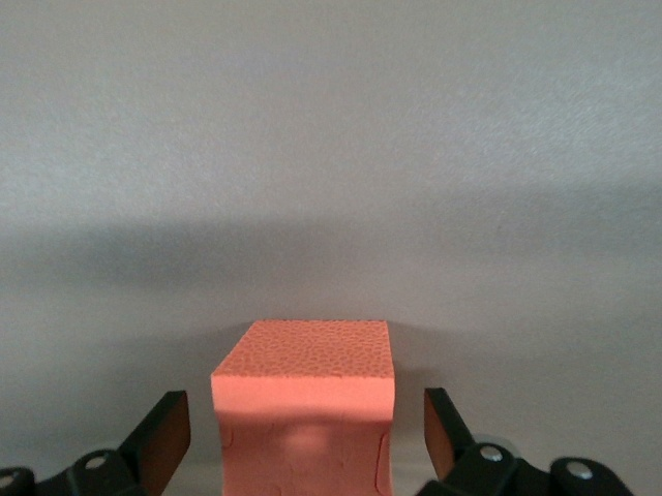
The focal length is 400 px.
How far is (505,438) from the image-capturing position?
0.181 meters

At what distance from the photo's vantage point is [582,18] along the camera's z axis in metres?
0.157

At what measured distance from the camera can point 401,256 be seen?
0.567ft

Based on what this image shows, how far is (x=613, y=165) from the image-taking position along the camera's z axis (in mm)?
164

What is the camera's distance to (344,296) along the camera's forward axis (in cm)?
17.7

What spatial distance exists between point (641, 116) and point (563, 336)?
96 mm

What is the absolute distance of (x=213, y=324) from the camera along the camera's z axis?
0.605 ft

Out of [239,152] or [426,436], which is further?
[239,152]

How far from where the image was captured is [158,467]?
0.403 feet

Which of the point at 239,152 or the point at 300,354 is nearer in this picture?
the point at 300,354

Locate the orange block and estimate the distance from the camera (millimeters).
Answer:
(304, 413), 129 millimeters

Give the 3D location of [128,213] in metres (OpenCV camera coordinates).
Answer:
(-0.093, -0.017, 0.182)

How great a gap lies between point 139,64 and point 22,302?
0.418ft

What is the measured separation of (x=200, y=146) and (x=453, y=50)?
0.113 meters

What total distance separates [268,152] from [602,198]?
0.142m

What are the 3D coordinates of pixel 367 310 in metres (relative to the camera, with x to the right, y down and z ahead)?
(0.015, 0.027, 0.177)

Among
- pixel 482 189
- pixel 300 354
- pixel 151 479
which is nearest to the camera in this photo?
pixel 151 479

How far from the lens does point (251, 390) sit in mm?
129
